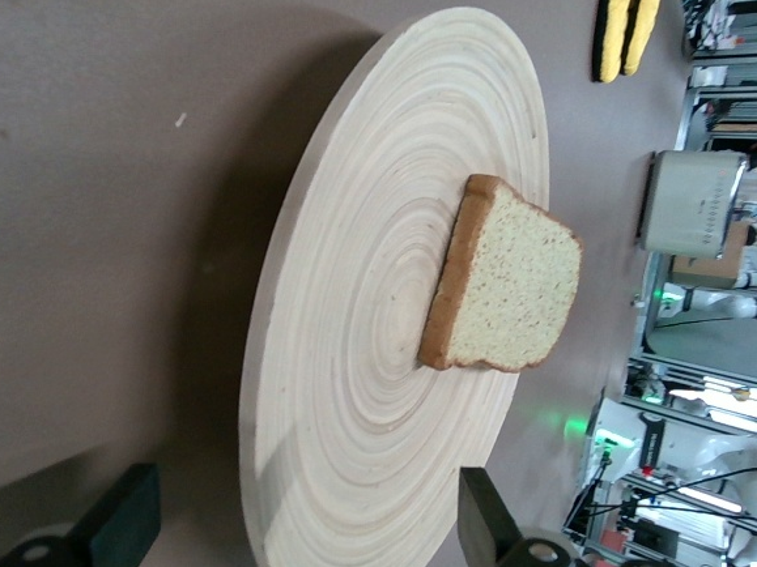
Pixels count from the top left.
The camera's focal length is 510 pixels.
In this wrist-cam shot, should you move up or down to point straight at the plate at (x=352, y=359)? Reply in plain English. In the picture, up.
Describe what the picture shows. A slice of bread sits on a round pale wooden board on a table, with dark gripper fingers at the bottom edge and a toaster and robot equipment in the background.
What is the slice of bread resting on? The slice of bread is on a round wooden board.
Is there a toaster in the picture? Yes, there is.
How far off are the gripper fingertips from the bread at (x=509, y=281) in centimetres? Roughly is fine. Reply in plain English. Close to 20 centimetres.
